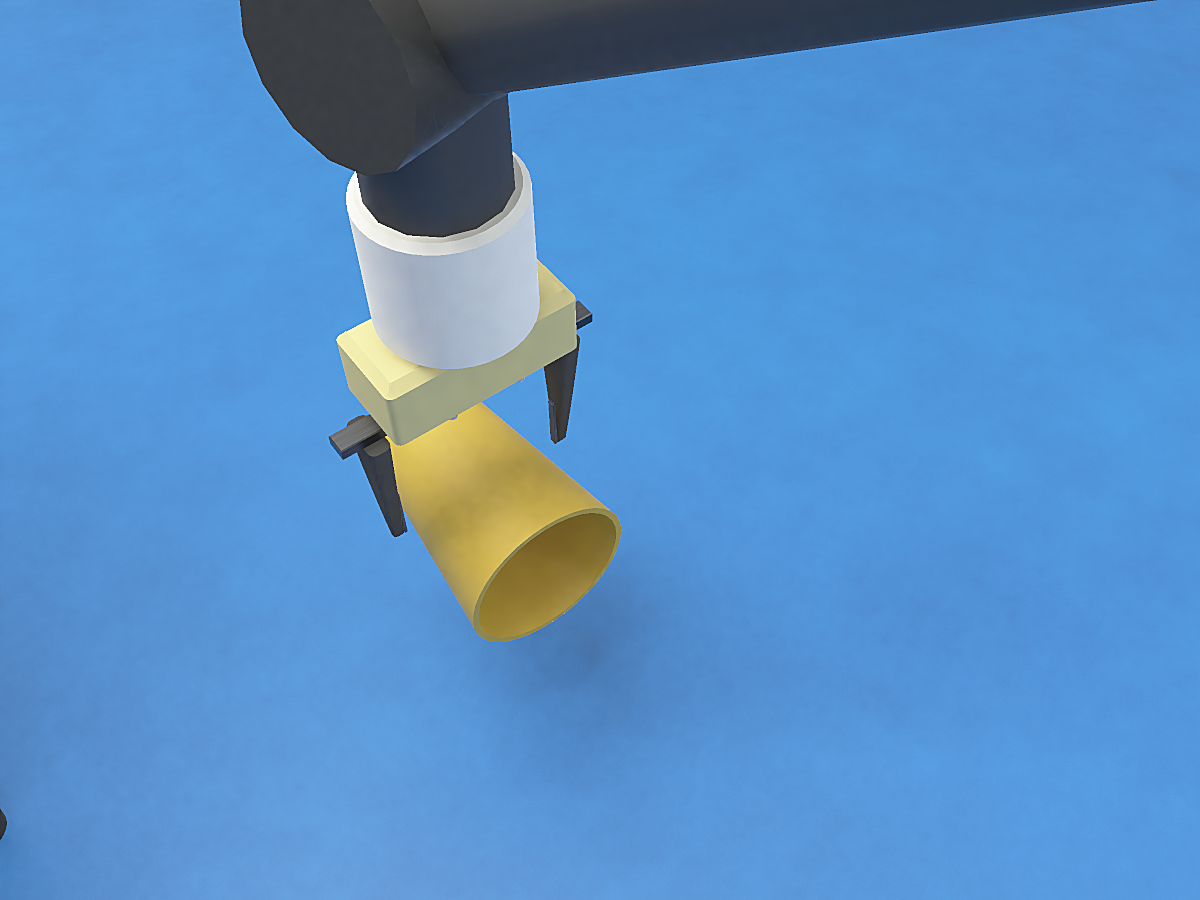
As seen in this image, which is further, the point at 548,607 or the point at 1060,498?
the point at 1060,498

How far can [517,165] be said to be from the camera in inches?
18.26

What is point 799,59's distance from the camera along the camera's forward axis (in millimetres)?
1153

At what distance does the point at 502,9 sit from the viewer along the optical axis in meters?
0.343

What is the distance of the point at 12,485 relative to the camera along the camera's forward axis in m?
0.814

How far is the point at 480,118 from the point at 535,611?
0.919 feet

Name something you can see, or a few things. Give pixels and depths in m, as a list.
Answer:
- cup [495, 512]: 0.565 m

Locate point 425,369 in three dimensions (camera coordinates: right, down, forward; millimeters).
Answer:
(-68, -31, 493)

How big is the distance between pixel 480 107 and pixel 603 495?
40.7cm

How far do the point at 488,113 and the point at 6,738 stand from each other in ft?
1.543

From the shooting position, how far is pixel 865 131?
1.064 metres

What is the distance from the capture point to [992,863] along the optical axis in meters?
0.607

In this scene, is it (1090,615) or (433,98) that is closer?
(433,98)

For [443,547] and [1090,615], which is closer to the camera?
[443,547]

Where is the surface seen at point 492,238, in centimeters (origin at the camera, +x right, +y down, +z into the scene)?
(-3.8, -7.4, 44.4)

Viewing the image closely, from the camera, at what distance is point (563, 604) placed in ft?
2.043

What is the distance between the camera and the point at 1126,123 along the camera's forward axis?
1.055 m

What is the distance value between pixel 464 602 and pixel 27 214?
0.665 metres
